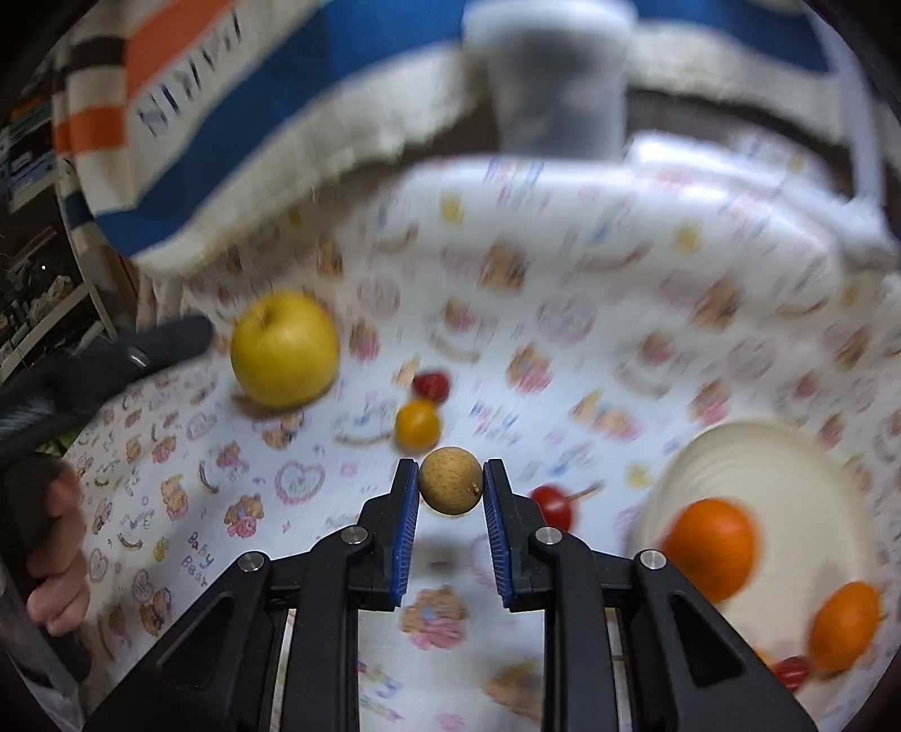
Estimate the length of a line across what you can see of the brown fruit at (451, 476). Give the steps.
Actual span ~ 2.5 cm
Opposite edges: (451, 446), (451, 516)
Span in the image = 516 - 446 = 70 px
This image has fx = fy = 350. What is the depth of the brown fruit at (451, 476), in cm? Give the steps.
Depth = focal length * actual span / span in the image = 350 * 2.5 / 70 = 12.5 cm
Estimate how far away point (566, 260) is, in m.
0.177
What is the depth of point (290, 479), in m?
0.197
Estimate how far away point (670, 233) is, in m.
0.142
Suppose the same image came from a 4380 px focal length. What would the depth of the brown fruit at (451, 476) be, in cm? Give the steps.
Depth = focal length * actual span / span in the image = 4380 * 2.5 / 70 = 156.4 cm
